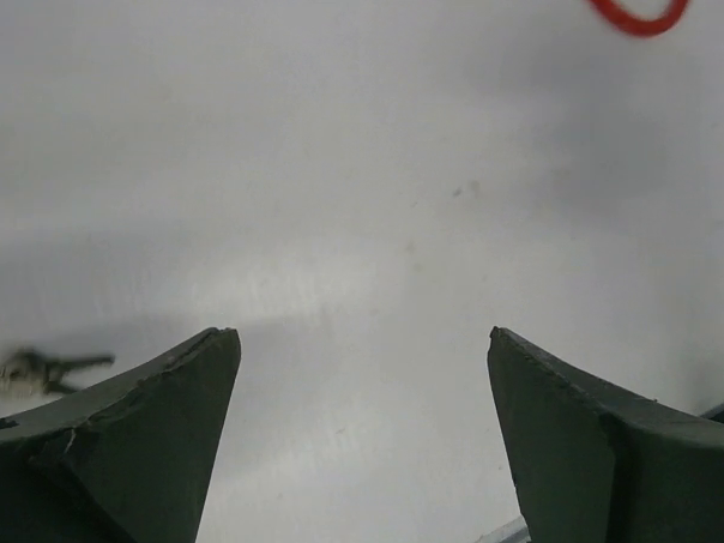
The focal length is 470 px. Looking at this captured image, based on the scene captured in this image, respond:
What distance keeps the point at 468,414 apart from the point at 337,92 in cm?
22.2

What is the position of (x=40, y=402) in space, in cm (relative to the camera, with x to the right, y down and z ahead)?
(-14.8, 6.0, 21.1)

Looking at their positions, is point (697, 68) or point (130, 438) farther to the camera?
point (697, 68)

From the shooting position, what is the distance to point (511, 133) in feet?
1.128

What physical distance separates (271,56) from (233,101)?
0.037 metres

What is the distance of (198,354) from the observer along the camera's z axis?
0.116 metres

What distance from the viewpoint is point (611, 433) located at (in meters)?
0.074

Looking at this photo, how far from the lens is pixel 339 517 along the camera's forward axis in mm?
270

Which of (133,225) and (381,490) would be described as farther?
(381,490)

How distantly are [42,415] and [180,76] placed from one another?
0.216 metres

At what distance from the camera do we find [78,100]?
22.6 centimetres

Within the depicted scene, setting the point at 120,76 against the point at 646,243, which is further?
the point at 646,243

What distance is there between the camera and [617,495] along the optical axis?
2.82 inches

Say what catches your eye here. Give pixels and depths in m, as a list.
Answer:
- worktop (336,204): 0.281 m

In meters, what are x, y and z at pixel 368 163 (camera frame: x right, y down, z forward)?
(0.004, -0.067, 0.292)

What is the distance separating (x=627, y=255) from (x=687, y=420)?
358 millimetres

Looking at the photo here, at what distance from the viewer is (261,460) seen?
25.3 cm

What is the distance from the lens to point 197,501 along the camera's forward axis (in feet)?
0.382
